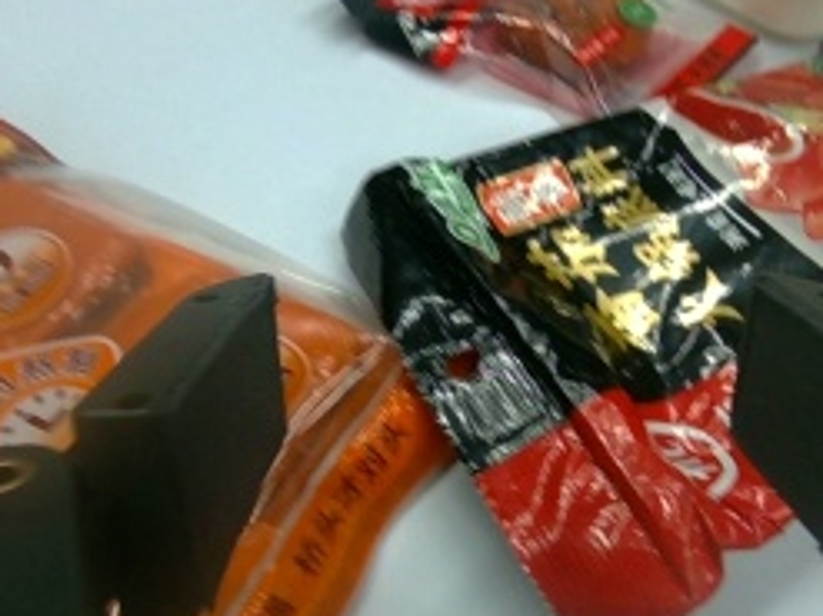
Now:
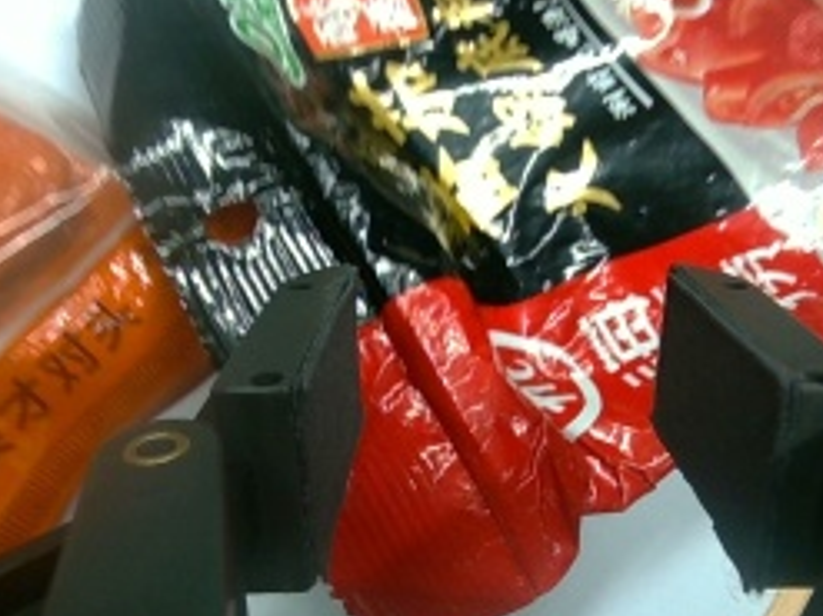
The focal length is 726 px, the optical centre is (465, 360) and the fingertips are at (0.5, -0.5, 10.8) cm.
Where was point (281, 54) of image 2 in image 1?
[481, 240]
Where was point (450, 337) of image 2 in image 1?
[618, 429]
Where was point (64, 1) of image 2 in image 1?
[331, 218]
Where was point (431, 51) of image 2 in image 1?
[586, 218]
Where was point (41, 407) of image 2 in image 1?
[357, 494]
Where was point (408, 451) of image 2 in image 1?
[597, 512]
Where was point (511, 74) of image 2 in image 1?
[645, 225]
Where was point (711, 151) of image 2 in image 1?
[814, 264]
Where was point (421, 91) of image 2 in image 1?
[580, 247]
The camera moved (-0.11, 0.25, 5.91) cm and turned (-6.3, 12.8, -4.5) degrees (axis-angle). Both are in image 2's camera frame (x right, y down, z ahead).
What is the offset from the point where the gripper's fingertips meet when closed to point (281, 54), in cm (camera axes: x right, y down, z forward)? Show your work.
In image 1: (481, 240)
Lens distortion: small
Without the rotation = (481, 240) rotated by (6.3, -12.8, 4.5) degrees = (328, 148)
Shift in y = 148 - 54 = 94 px
Pixels from centre = 148 - 360 = -212 px
Depth = (focal length · move down - pixels from centre · move ahead) / shift = (726 · 0.25 - (-212) · 5.91) / 94 = (181.5 - (-1252.92)) / 94 = 1434.42 / 94 = 15.3 cm
Right of the camera = (x - centre x) · depth / focal length = (281 - 465) · 15.3 / 726 = -3.9 cm
Down from the camera = (y - centre y) · depth / focal length = (54 - 360) · 15.3 / 726 = -6.4 cm
Offset = (right, down, depth) - fingertips = (-3.9, -6.4, 15.3) - (0.5, -0.5, 10.8) = (-4.4, -5.9, 4.5) cm
Between the fingers? no
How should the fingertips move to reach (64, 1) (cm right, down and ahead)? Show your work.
In image 1: (331, 218)
Lens distortion: small
Without the rotation = (331, 218) rotated by (6.3, -12.8, 4.5) degrees = (162, 101)
Shift in y = 101 - 1 = 100 px
Pixels from centre = 101 - 360 = -259 px
Depth = (focal length · move down - pixels from centre · move ahead) / shift = (726 · 0.25 - (-259) · 5.91) / 100 = (181.5 - (-1530.69)) / 100 = 1712.19 / 100 = 17.1 cm
Right of the camera ≈ -9.6 cm
Down from the camera ≈ -8.6 cm
Offset = (right, down, depth) - fingertips = (-9.6, -8.6, 17.1) - (0.5, -0.5, 10.8) = (-10.1, -8.1, 6.3) cm
Between the fingers? no
